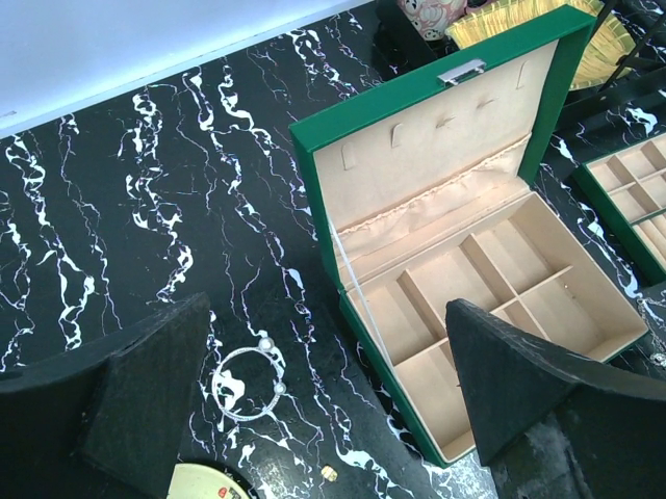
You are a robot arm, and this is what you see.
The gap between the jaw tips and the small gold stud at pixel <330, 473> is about 287 mm.
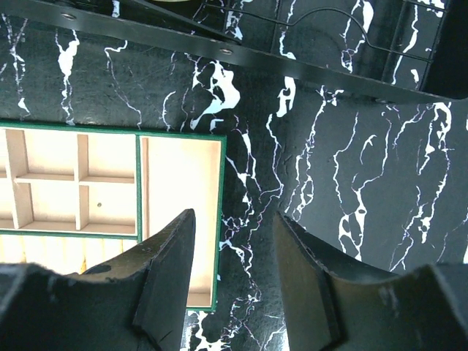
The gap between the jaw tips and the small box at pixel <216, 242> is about 101 mm.
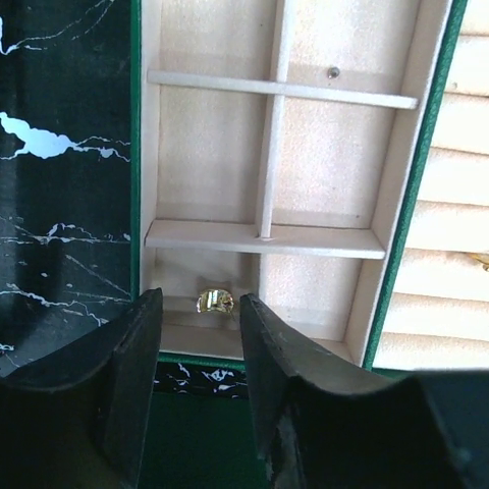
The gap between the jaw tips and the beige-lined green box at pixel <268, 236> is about 35 mm.
